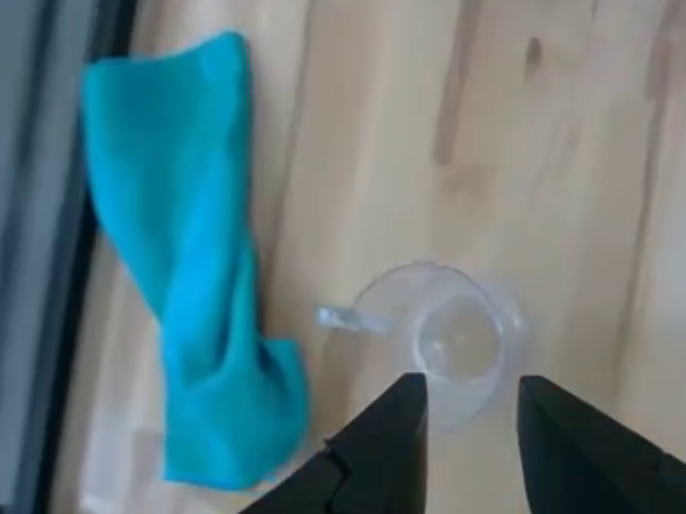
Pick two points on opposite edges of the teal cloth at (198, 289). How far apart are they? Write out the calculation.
Physical span ≈ 27.6 cm
Endpoints: (158, 59), (233, 489)
Span in pixels = √((233 − 158)² + (489 − 59)²) = 436 px
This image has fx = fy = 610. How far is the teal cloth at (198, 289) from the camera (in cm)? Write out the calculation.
Distance from the camera = focal length × physical span / span in pixels = 610 × 27.6 / 436 = 38.6 cm
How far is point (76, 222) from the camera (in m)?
0.410
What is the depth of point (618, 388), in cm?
31.7
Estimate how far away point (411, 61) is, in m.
0.362
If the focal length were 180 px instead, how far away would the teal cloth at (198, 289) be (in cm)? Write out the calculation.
Distance from the camera = focal length × physical span / span in pixels = 180 × 27.6 / 436 = 11.4 cm
